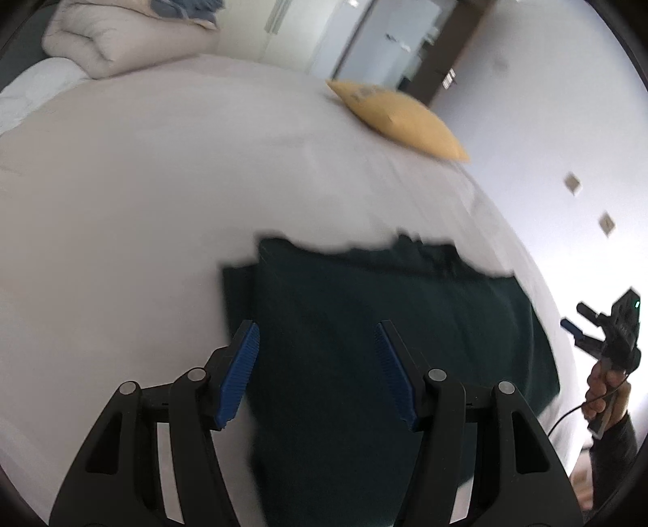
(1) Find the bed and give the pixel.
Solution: (162, 182)
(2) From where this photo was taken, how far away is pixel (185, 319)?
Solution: Depth: 16.9 cm.
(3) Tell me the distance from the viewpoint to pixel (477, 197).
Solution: Looks like 68.6 cm.
